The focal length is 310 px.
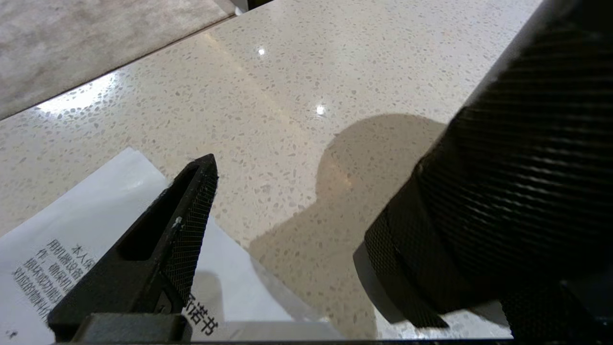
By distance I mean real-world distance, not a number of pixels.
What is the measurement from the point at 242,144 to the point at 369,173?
0.10 metres

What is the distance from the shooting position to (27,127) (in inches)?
8.68

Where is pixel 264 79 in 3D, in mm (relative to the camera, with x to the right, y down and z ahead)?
(-37, -84, 267)

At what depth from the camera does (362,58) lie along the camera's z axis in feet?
0.93

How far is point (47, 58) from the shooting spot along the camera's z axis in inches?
56.80

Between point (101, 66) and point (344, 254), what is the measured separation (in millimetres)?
1672

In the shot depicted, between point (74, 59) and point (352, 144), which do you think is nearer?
point (352, 144)

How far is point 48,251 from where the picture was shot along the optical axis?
0.18 m

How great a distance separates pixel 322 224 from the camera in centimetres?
20.2

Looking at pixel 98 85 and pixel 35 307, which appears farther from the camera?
pixel 98 85

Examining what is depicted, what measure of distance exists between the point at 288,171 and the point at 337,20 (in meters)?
0.18

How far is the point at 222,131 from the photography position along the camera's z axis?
0.783 ft

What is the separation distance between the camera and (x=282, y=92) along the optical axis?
0.856 ft

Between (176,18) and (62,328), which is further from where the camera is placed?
(176,18)

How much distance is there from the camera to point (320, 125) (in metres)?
0.25

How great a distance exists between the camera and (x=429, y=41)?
0.972 feet

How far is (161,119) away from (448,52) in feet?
0.86

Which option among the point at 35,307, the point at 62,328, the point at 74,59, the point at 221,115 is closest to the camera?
the point at 62,328

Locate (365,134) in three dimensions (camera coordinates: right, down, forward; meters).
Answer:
(0.046, -0.032, 0.242)

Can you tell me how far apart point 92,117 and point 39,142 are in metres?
0.04

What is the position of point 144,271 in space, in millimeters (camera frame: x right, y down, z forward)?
(-36, 21, 68)

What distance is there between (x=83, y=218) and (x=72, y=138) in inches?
2.70

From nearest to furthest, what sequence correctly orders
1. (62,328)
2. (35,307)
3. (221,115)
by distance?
1. (62,328)
2. (35,307)
3. (221,115)
